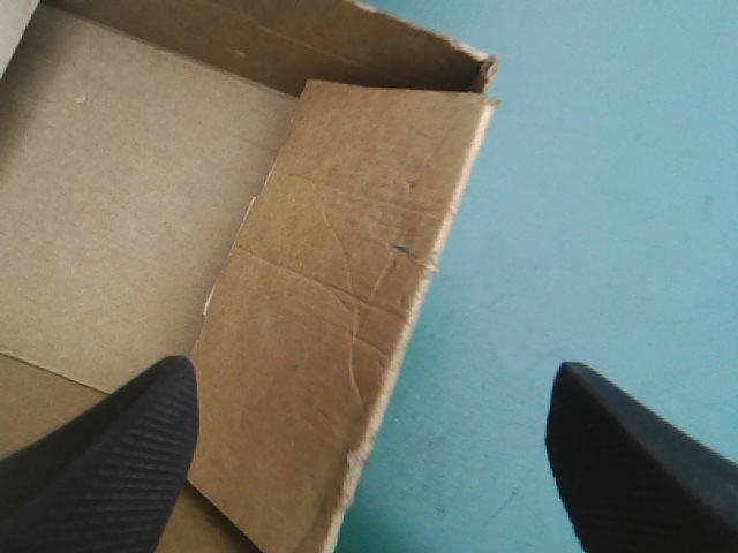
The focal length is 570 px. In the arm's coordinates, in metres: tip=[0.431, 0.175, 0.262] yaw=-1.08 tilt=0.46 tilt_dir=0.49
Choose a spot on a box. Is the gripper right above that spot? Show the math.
Box: pixel (234, 175)
Going straight down, the gripper lands at: (370, 371)
Offset right in the picture ≈ -0.068 m
Offset up in the picture ≈ 0.084 m
Picture right, in the arm's axes = (cos(yaw), sin(yaw)) = (cos(-1.08), sin(-1.08)) = (0.471, -0.882)
Picture up, in the arm's axes = (-sin(yaw), cos(yaw)) = (0.882, 0.471)
Move = offset right × picture right + offset up × picture up = -0.068 × (0.471, -0.882) + 0.084 × (0.882, 0.471) = (0.042, 0.100) m
Goal = tip + move = (0.431, 0.175) + (0.042, 0.100) = (0.473, 0.275) m
Length of the move = √(0.042² + 0.100²) = 0.108 m
Lined up (within 0.02 m)? 0.108 ≥ 0.02, so no
